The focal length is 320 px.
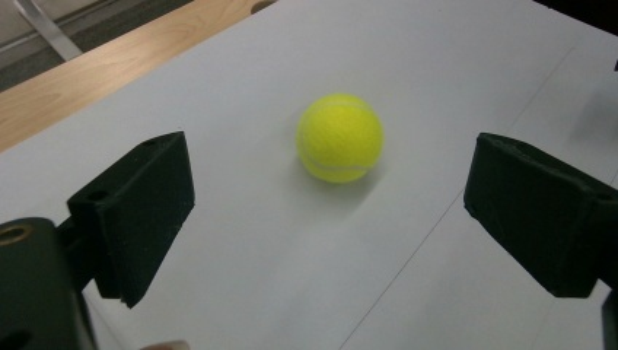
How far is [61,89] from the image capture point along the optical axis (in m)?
0.329

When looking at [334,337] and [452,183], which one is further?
[452,183]

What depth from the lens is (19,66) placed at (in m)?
1.277

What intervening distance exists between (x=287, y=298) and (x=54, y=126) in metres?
0.256

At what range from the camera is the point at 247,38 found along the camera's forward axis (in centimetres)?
35.2

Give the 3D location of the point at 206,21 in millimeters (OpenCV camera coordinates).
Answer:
(-132, -198, 405)

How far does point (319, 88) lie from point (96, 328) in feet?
0.864

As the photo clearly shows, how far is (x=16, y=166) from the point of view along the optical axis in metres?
0.256

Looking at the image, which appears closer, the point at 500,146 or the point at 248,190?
the point at 500,146

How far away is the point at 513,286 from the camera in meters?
0.227

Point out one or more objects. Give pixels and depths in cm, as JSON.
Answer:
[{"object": "ball", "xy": [338, 139], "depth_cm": 21.5}]

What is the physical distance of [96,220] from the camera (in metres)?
0.062

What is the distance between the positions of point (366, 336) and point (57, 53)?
1.644 metres

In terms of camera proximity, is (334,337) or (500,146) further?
(334,337)

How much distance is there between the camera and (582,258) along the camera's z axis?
0.212 feet

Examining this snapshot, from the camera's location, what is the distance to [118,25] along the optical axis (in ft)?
4.771

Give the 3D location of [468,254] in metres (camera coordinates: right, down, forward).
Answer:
(0.121, 0.060, 0.238)

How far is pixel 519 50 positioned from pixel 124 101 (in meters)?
0.433
